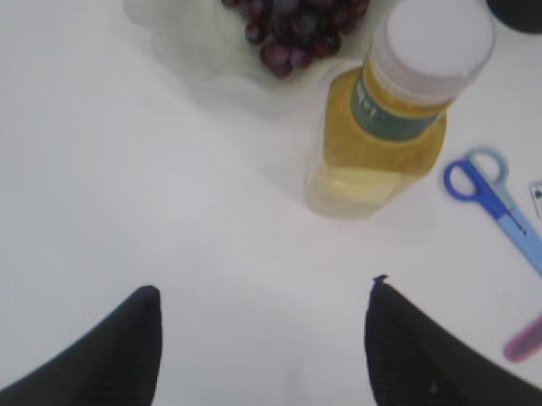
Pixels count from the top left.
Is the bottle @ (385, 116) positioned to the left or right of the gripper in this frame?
Right, judging by the image.
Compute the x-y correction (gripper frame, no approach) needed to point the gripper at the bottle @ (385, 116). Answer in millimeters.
Move 50 mm right and 40 mm up.
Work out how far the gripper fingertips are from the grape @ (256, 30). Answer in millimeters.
284 mm from the fingertips.
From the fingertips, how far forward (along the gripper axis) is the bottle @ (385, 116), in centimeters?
That'd be 8.0 cm.
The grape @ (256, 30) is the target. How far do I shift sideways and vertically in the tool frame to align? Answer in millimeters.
Shift 3 mm left and 72 mm up.
